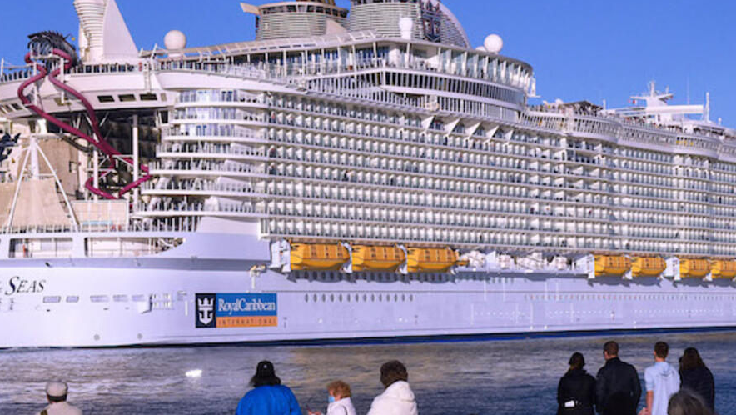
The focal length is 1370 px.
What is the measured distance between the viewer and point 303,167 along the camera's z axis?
76.3m

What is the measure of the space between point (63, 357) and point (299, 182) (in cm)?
1944

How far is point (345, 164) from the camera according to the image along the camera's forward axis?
7981cm

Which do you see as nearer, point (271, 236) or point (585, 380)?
point (585, 380)

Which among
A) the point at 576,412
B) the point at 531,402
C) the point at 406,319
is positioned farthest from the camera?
the point at 406,319

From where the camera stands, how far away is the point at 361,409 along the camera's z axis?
3694 cm

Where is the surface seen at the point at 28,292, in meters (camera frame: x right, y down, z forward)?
(-15.72, 3.95, 64.17)

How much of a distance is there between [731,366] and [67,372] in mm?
28277

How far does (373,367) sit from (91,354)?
558 inches

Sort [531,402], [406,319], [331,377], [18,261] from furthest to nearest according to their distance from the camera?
[406,319]
[18,261]
[331,377]
[531,402]

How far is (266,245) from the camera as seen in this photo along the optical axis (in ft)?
234

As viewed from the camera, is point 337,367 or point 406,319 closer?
point 337,367

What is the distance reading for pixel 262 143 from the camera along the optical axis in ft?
243

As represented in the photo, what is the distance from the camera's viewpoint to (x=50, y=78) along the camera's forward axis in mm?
71375

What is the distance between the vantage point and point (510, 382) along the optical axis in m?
47.4

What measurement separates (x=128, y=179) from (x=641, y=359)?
31.3m

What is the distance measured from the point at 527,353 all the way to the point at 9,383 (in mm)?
30120

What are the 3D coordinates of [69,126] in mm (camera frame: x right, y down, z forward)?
(-15518, -4227, 71813)

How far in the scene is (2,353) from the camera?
6342 cm

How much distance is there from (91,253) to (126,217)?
9.08 feet

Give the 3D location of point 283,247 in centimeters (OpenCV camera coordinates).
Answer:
(-439, 205, 7146)

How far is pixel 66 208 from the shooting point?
67463mm
